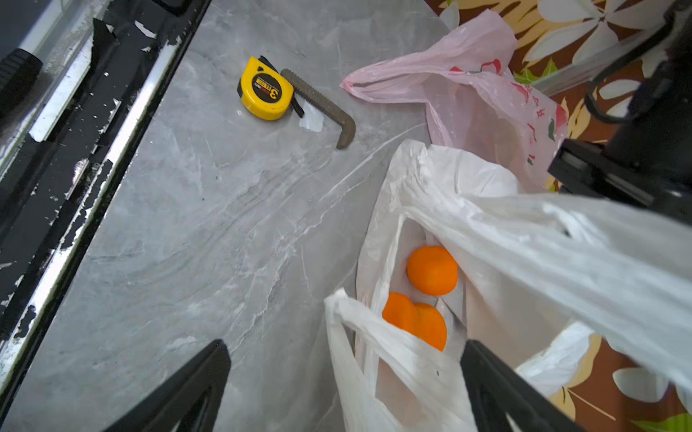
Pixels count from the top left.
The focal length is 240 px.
Is the grey L-shaped metal bar at (x=322, y=105) found on the right side of the jaws from the camera's view? Write 1 for yes and 0 for no.
Answer: 0
Do you need to move left to be aligned with the yellow tape measure at (x=266, y=88)? Write 1 for yes and 0 for no.
Answer: 1
Tool tip moves 500 mm along its heading. Still short of the grey L-shaped metal bar at (x=322, y=105) afterwards? Write 1 for yes and 0 for no.
Answer: 0
How far should the end effector advance along its axis to be level with the yellow tape measure at (x=266, y=88)?
Answer: 256 mm
My camera shows the grey L-shaped metal bar at (x=322, y=105); should I move up or down in this frame to point straight at it?
Answer: Up
